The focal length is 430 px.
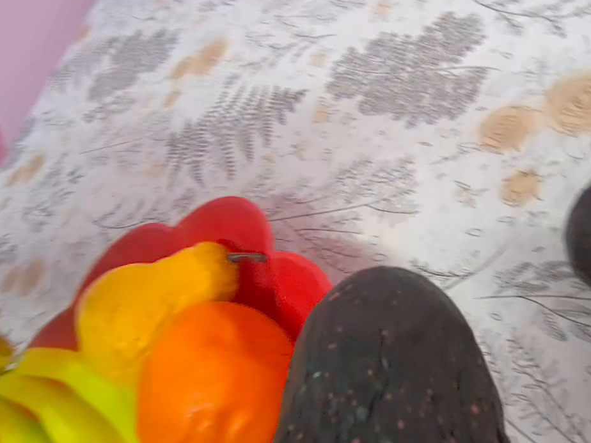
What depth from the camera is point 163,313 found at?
23.7cm

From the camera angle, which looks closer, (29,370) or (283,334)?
(283,334)

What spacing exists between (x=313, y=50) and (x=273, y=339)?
0.837ft

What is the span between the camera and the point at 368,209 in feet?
0.861

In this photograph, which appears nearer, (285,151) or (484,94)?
(484,94)

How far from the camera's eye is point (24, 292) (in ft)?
1.584

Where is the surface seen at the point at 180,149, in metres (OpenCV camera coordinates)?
(-0.097, -0.059, 0.435)

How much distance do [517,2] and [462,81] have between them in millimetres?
62

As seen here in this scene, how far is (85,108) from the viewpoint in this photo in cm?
62.1

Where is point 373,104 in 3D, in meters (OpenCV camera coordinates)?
(0.057, -0.075, 0.304)

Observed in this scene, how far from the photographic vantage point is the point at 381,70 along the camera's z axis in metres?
0.316

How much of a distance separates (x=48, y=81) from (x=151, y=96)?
0.316 meters

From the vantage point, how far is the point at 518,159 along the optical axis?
21.5cm

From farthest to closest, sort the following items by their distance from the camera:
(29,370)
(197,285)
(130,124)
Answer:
(130,124), (29,370), (197,285)

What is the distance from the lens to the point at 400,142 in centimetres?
27.3

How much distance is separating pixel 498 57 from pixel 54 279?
42.7 centimetres

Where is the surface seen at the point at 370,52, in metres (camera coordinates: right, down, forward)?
(0.059, -0.118, 0.333)

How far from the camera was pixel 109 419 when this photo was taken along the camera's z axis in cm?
25.8

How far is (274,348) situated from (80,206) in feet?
1.200

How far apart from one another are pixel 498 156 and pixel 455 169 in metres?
0.024

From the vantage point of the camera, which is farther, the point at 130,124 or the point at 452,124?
the point at 130,124

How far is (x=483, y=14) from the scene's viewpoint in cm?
28.0

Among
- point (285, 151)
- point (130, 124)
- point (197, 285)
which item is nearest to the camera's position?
point (197, 285)
